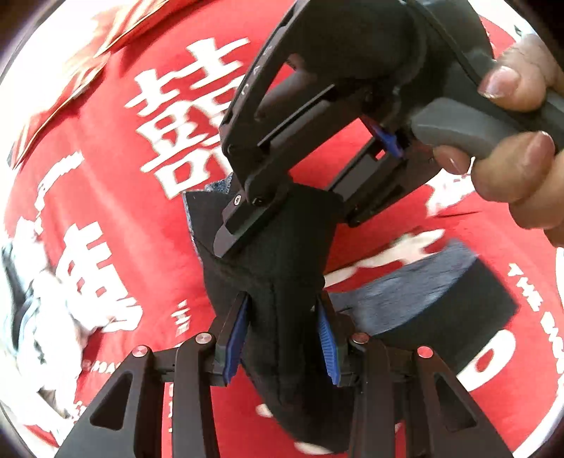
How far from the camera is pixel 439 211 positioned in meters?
0.351

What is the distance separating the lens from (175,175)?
31.5 centimetres

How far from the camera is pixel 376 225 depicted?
0.337 m

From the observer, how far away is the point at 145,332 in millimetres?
397

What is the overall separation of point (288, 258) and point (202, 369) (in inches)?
2.28

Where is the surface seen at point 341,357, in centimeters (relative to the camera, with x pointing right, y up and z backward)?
(2.1, -4.2, -6.9)

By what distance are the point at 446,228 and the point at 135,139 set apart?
590mm

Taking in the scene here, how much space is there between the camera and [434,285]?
0.228 m

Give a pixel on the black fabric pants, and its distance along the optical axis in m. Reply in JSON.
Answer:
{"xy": [282, 299], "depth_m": 0.098}

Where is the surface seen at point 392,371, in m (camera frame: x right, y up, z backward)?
(0.040, -0.047, -0.061)

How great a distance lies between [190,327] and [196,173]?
279mm

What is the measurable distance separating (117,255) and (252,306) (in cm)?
45.7

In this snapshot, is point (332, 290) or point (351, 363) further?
point (332, 290)

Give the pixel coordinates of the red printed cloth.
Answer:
(105, 148)

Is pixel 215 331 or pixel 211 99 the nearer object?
pixel 215 331

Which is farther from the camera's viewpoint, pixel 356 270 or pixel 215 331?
pixel 356 270

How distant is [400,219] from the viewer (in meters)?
0.341

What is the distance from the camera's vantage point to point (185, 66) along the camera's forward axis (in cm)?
23.6

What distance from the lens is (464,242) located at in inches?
11.35
